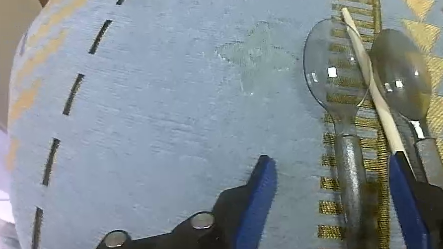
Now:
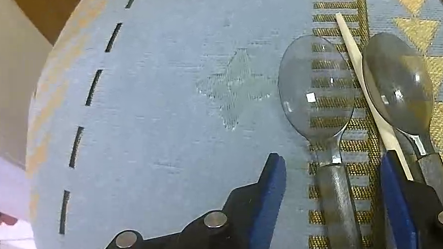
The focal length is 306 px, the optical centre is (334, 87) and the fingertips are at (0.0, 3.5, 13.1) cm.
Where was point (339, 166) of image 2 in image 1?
[352, 138]
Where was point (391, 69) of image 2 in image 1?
[397, 62]
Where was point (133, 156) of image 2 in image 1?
[139, 111]
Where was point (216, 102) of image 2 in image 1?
[235, 67]
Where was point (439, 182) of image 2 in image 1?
[434, 165]
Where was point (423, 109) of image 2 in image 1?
[423, 100]
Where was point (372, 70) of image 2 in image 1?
[379, 61]
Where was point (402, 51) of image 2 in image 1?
[408, 48]
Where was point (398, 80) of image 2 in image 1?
[402, 72]
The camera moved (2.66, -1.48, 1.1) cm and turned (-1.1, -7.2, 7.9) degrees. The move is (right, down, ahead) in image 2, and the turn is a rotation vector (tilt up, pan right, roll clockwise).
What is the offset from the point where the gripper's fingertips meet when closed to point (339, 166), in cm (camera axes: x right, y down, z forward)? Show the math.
Same point in image 1: (352, 138)
Lens distortion: small
Without the rotation = (352, 138) rotated by (1.1, 7.2, -7.9) degrees = (397, 127)
Shift in x = 397 - 339 = 58 px
Pixels from centre = 397 - 334 = 63 px
Depth = (focal length * move right - pixels from centre * move ahead) / shift = (306 * 2.66 - 63 * 1.1) / 58 = (813.96 - 69.3) / 58 = 744.66 / 58 = 12.8 cm
Right of the camera = (x - centre x) * depth / focal length = (339 - 334) * 12.8 / 306 = 0.2 cm
Down from the camera = (y - centre y) * depth / focal length = (166 - 87) * 12.8 / 306 = 3.3 cm
Offset = (right, down, depth) - fingertips = (0.2, 3.3, 12.8) - (0.0, 3.5, 13.1) = (0.2, -0.2, -0.3) cm
If I closed now, would that point be between the fingertips? yes
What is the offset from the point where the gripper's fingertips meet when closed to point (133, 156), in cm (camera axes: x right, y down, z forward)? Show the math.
Same point in image 1: (139, 111)
Lens distortion: too large to triangulate
Depth by eye: about 13.1 cm
Right of the camera: about -10.4 cm
Down from the camera: about 3.6 cm
Offset = (right, down, depth) - fingertips = (-10.4, 3.6, 13.1) - (0.0, 3.5, 13.1) = (-10.4, 0.1, 0.0) cm
If I closed now, would that point be between the fingertips? no
